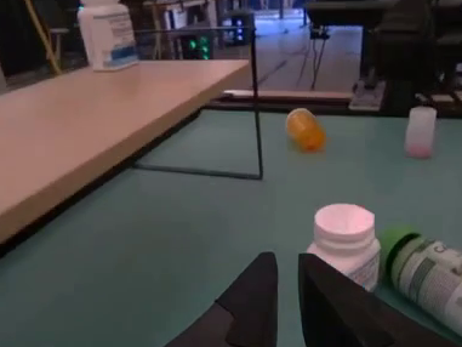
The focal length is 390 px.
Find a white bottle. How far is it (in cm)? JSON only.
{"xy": [347, 246], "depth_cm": 24.8}
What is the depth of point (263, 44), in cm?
417.7
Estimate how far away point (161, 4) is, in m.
4.030
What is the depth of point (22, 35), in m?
4.106
